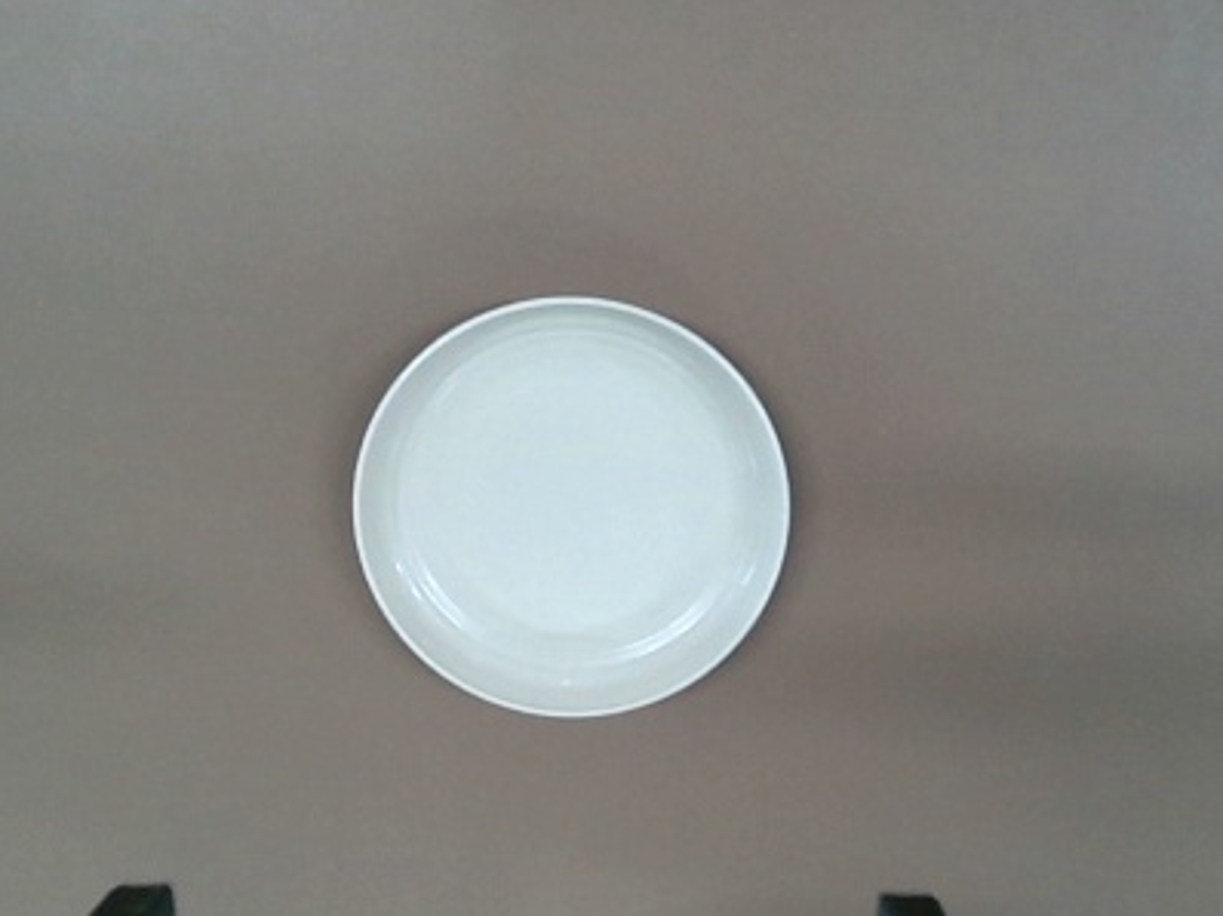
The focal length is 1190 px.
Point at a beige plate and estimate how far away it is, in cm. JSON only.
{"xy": [573, 508], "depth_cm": 56.3}
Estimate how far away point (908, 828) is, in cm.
60.5
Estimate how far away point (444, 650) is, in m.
0.568
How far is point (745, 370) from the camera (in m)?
0.550
